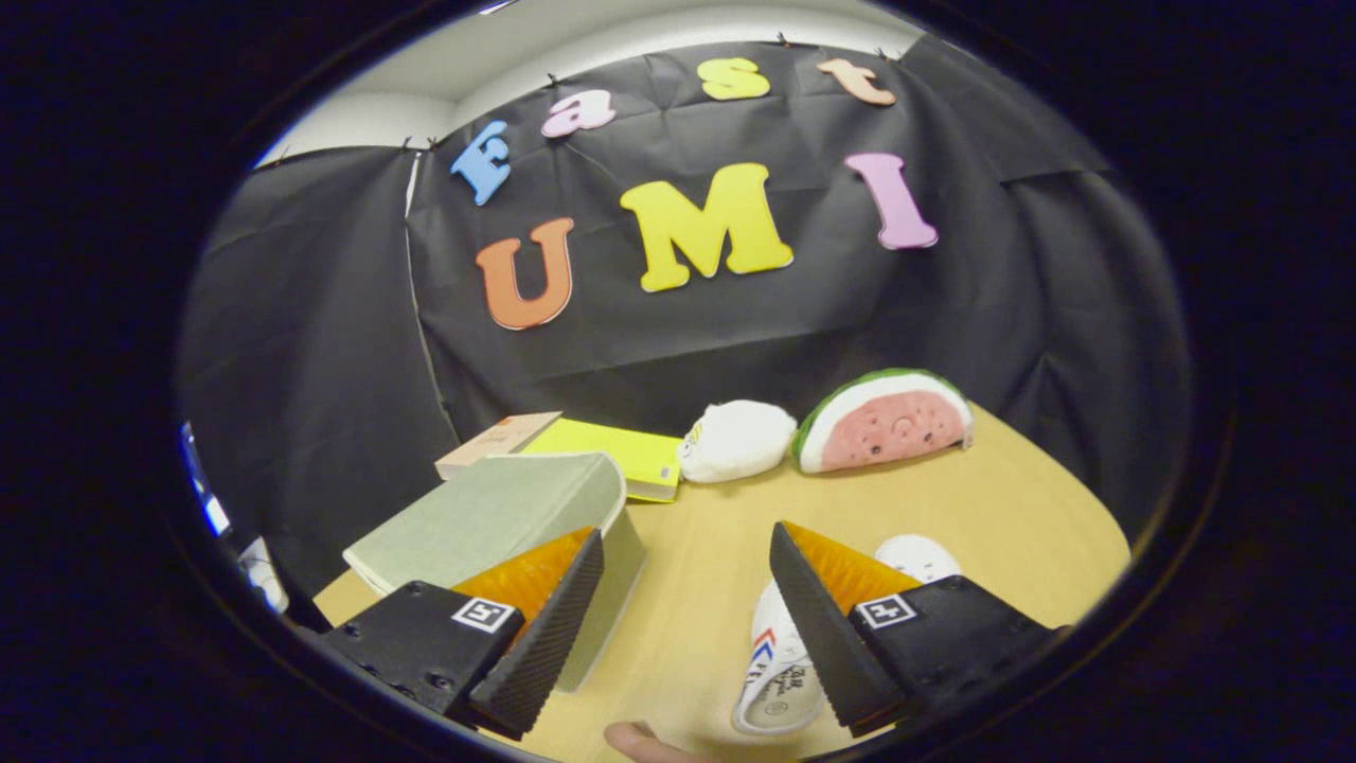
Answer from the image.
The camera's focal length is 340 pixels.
**Question:** By the rule that equal-sized things look smaller with distance, which of two equal-sized objects at these positions would seem largest, the white shoe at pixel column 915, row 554 or the white plush toy?
**Answer:** The white shoe

**Question:** Would the white plush toy lead if the white shoe and the white plush toy got reeled in toward the camera together?
**Answer:** No

